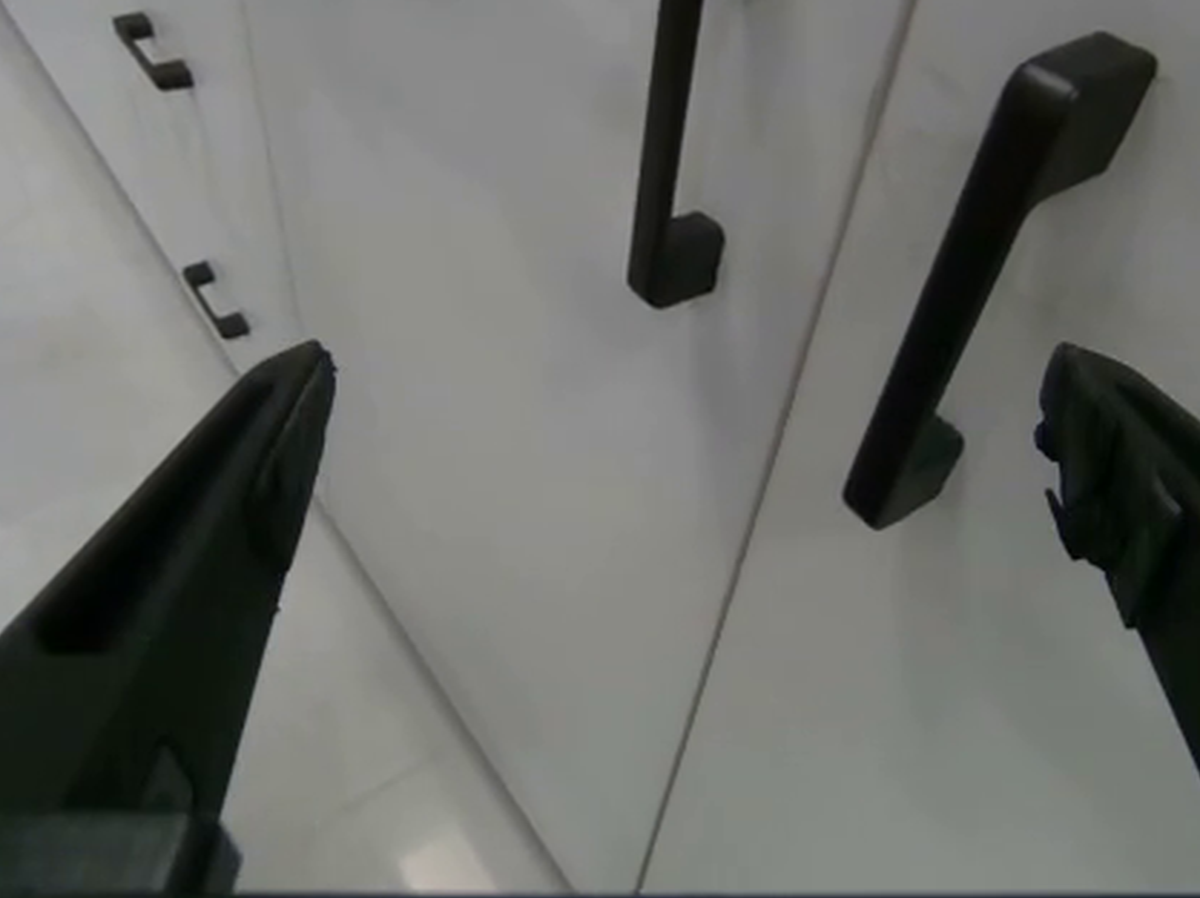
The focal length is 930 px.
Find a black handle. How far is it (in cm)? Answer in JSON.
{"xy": [1072, 96], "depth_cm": 12.3}
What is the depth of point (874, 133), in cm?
17.8
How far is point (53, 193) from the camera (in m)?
1.175
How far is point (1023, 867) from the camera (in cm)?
22.6
